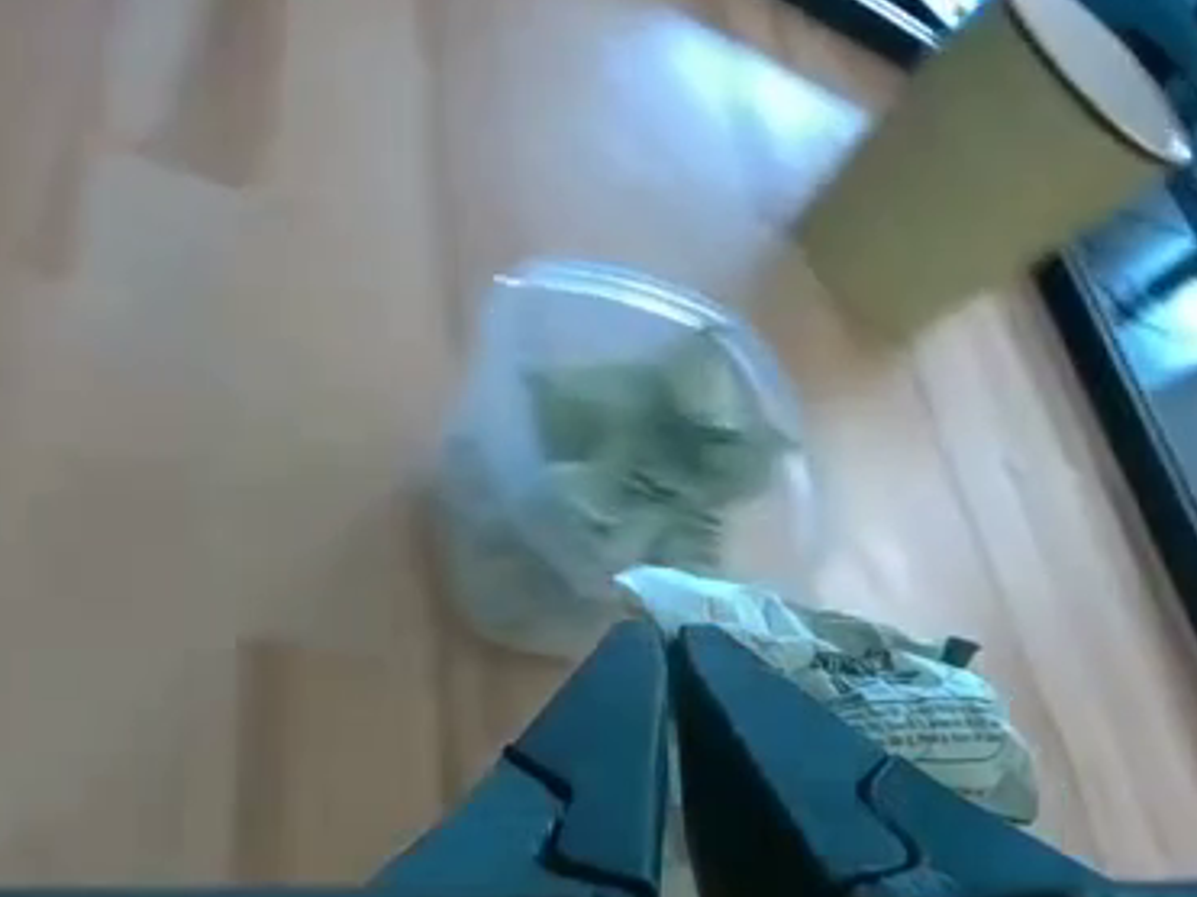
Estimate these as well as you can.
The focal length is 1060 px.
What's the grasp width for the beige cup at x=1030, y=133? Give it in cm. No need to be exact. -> Approx. 8 cm
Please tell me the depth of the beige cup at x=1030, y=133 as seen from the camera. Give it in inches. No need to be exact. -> Approx. 14 in
